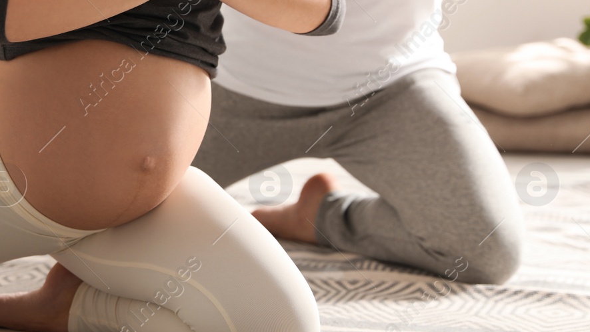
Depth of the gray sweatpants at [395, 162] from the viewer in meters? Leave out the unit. 2.78
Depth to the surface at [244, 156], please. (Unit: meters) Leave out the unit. 2.86
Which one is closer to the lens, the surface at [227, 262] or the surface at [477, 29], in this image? surface at [227, 262]
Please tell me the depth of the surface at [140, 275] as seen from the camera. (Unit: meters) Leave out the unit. 2.29
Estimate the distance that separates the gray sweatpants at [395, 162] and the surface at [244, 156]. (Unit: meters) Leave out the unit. 0.28
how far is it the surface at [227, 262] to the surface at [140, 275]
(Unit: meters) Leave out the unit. 0.14
